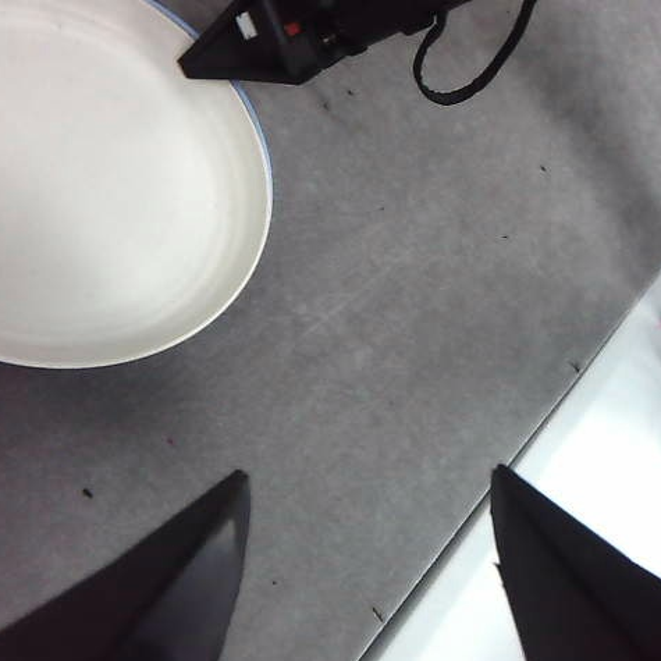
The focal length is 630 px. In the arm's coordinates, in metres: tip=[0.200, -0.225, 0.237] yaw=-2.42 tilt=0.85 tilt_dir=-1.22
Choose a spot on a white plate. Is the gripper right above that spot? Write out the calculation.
White plate: pixel (71, 182)
Spot straight below the gripper: (204, 565)
Error right in the image ≈ -0.087 m
Error up in the image ≈ 0.172 m
Image right, in the arm's axes = (cos(yaw), sin(yaw)) = (cos(-2.42), sin(-2.42)) = (-0.751, -0.661)
Image up, in the arm's axes = (-sin(yaw), cos(yaw)) = (0.661, -0.751)
Move = error right * image right + error up * image up = -0.087 * (-0.751, -0.661) + 0.172 * (0.661, -0.751) = (0.179, -0.072) m
Target = tip + move = (0.200, -0.225) + (0.179, -0.072) = (0.379, -0.297) m
Length of the move = sqrt(0.179^2 + (-0.072)^2) = 0.193 m
Lined up (within 0.02 m)? 0.193 >= 0.02, so no
